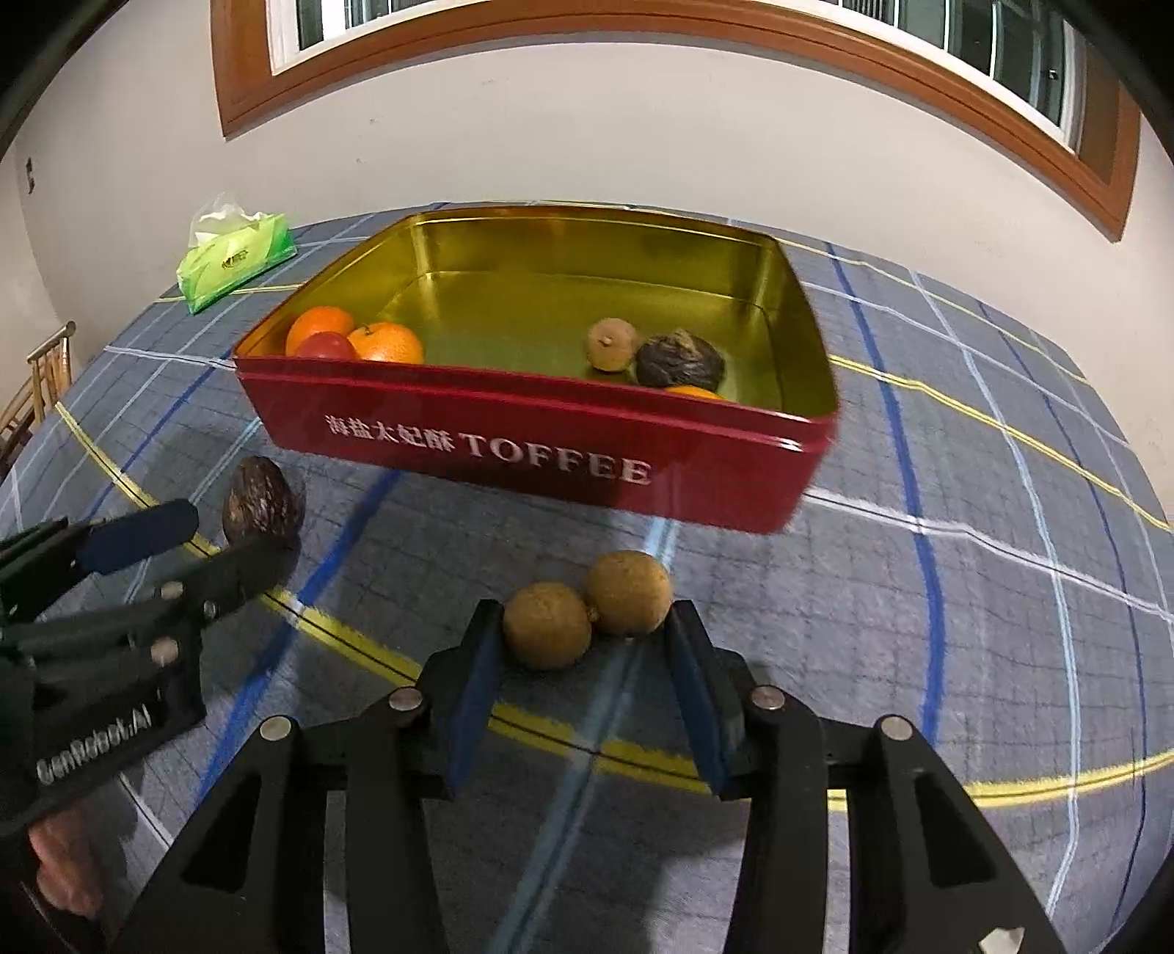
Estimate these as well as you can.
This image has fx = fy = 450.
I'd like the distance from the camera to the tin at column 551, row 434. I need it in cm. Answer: Approximately 13.4 centimeters.
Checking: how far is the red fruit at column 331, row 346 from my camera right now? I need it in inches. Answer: The depth is 5.8 inches.
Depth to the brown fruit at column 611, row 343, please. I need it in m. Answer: Close to 0.185 meters.
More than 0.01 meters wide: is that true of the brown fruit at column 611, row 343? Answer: yes
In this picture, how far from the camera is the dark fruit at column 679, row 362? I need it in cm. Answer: Roughly 17.1 centimeters from the viewpoint.
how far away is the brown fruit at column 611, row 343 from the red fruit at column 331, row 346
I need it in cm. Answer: Roughly 11.5 centimeters in a straight line.
